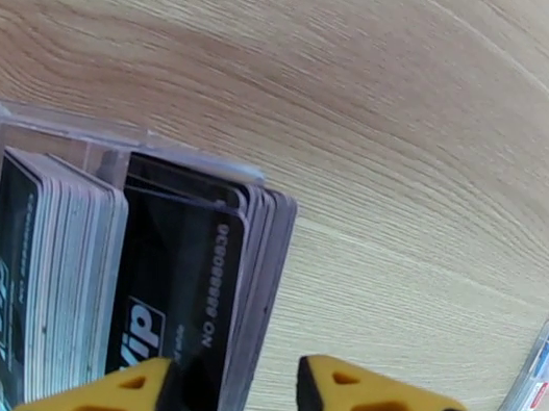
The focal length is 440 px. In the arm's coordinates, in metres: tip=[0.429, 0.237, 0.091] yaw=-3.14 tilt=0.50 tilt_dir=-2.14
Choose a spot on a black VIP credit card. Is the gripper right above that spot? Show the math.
Black VIP credit card: at (180, 254)
Where the gripper would land: (242, 375)
Offset right in the picture ≈ -0.012 m
Offset up in the picture ≈ 0.028 m
Picture right, in the arm's axes = (cos(yaw), sin(yaw)) = (cos(-3.14), sin(-3.14)) = (-1.000, -0.002)
Picture up, in the arm's axes = (-sin(yaw), cos(yaw)) = (0.002, -1.000)
Move = offset right · picture right + offset up · picture up = -0.012 · (-1.000, -0.002) + 0.028 · (0.002, -1.000) = (0.012, -0.028) m
Goal = tip + move = (0.429, 0.237) + (0.012, -0.028) = (0.441, 0.209) m
Length of the move = √(0.012² + (-0.028)²) = 0.030 m
Lined up (within 0.02 m)? 0.030 ≥ 0.02, so no
